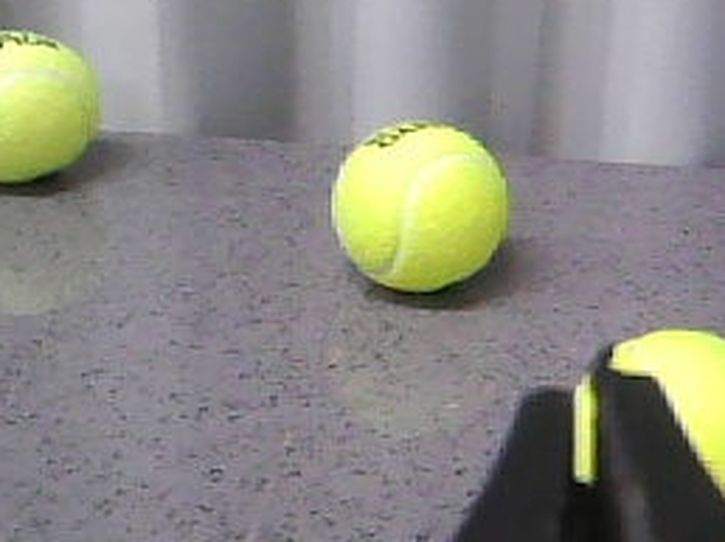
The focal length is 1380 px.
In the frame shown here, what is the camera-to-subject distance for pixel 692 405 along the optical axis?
0.373 metres

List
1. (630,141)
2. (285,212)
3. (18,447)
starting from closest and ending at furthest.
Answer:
1. (18,447)
2. (285,212)
3. (630,141)

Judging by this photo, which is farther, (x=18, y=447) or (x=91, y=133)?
(x=91, y=133)

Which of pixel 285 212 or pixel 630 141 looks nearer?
pixel 285 212

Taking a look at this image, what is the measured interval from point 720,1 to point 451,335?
0.242 meters

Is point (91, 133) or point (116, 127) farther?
point (116, 127)

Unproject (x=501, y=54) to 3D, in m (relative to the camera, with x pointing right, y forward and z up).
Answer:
(0.070, 0.697, 0.110)

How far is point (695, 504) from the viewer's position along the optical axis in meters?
0.091

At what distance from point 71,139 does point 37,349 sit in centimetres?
14.5

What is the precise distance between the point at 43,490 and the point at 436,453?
0.118m

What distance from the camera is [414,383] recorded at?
49.4 centimetres

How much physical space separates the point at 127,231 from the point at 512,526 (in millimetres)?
523

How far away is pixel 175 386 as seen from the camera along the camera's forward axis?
493 mm

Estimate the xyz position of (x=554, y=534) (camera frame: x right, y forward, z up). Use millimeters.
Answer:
(12, 90, -17)

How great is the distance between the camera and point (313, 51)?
713mm

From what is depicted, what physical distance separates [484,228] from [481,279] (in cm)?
3.6

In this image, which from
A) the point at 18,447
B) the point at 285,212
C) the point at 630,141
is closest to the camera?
the point at 18,447

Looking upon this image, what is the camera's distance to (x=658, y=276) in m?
0.568

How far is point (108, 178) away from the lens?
2.144 feet

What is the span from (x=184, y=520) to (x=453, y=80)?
32.4 cm

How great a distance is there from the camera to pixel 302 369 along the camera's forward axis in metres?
0.501

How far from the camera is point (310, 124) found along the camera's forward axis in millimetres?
732

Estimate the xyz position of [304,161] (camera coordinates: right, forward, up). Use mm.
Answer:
(-28, 676, 53)
